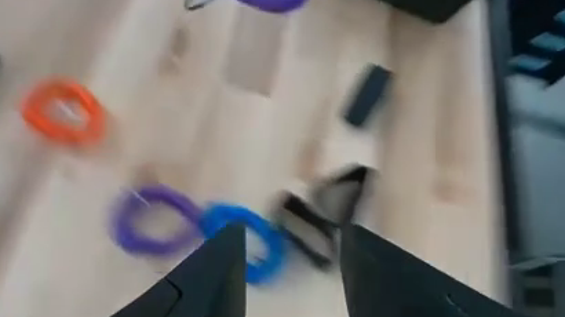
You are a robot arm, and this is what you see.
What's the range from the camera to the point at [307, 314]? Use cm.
27
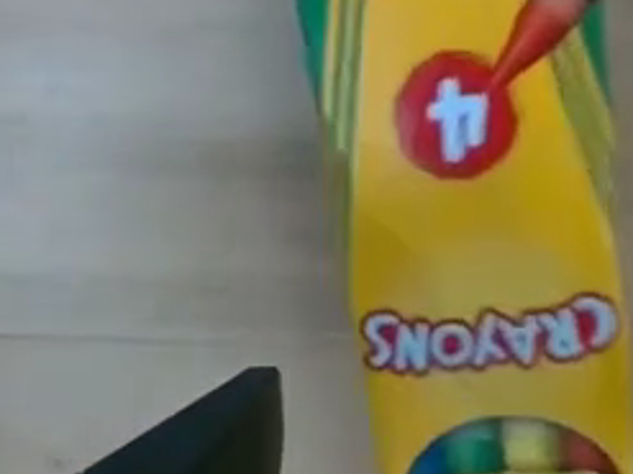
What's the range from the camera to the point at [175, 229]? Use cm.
13
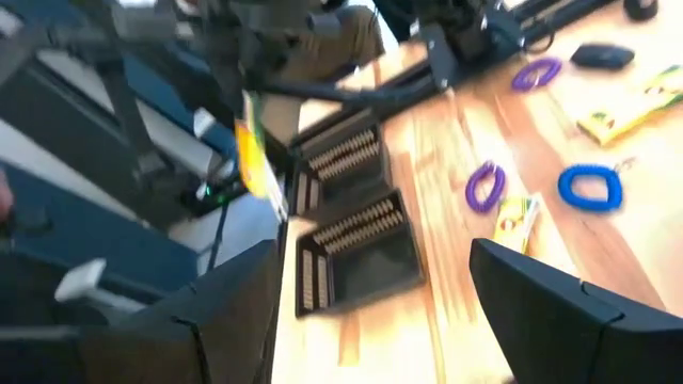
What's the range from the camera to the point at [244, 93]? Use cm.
32
